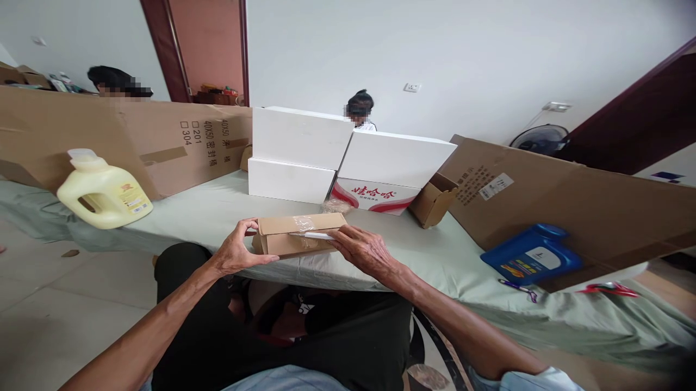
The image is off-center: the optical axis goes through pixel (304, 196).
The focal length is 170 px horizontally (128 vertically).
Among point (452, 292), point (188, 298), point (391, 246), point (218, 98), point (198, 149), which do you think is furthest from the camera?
point (218, 98)

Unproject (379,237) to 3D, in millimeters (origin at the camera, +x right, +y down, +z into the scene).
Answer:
(140, 102, 320)

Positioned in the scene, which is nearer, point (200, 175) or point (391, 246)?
point (391, 246)

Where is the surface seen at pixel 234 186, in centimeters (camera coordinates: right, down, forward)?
(-34.6, -6.4, 84.5)

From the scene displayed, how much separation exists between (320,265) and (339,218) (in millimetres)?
211

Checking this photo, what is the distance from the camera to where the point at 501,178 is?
0.647m

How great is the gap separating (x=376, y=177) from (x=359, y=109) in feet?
2.729

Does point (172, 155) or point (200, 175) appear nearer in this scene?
point (172, 155)

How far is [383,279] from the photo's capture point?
0.933 ft

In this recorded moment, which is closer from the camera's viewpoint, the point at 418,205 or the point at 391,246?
the point at 391,246

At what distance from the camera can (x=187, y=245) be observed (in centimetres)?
50.1

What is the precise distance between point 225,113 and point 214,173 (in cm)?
36.2

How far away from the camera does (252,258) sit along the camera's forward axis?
318mm

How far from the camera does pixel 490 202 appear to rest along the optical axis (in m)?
0.670

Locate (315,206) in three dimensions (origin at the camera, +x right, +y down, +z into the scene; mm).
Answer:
(49, 58, 766)

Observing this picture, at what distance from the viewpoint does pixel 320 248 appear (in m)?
0.372

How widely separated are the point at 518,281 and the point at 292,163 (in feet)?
2.857

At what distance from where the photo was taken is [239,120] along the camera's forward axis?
823mm

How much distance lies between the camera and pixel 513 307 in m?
0.462

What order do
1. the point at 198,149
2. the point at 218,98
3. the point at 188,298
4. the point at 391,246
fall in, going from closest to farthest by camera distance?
1. the point at 188,298
2. the point at 391,246
3. the point at 198,149
4. the point at 218,98

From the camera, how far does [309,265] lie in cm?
49.6

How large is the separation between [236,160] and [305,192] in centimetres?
51.5

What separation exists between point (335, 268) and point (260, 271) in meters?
0.234
